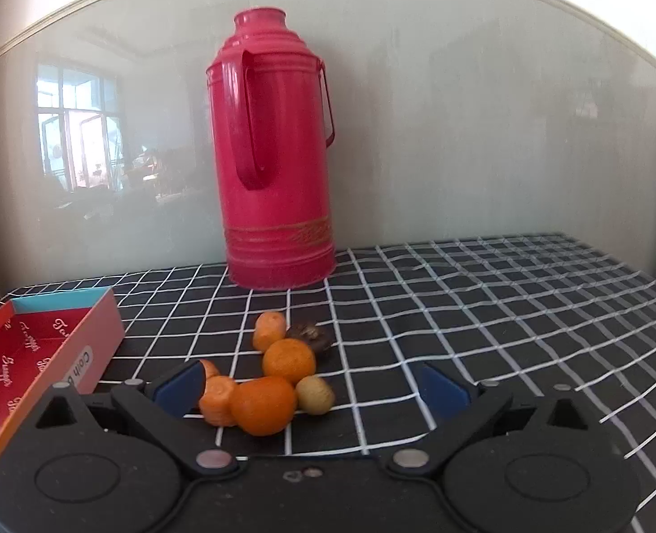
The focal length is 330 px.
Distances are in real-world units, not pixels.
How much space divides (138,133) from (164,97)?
0.072m

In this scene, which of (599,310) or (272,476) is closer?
(272,476)

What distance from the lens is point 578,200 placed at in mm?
569

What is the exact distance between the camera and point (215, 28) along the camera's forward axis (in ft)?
1.333

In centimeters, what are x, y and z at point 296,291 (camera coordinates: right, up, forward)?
(-3.6, -2.9, 38.7)

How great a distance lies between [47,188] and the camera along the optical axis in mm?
442

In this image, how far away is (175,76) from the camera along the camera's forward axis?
425 mm

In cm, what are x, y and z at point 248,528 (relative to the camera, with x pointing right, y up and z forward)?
(-1.1, -3.9, 3.7)

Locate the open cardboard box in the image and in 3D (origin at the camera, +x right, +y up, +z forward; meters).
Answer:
(30, 361), at (-0.319, -0.098, 0.241)

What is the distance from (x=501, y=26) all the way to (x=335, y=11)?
31.4cm

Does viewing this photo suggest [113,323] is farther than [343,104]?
No

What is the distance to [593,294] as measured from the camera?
0.323 m

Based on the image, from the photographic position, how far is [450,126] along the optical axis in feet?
1.635

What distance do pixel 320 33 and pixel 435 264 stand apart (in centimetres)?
39.3

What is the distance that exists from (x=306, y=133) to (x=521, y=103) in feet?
1.434

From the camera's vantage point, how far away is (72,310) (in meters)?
0.283

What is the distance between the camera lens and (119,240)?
1.621 ft

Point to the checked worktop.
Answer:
(502,316)

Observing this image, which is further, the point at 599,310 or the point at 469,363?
the point at 599,310
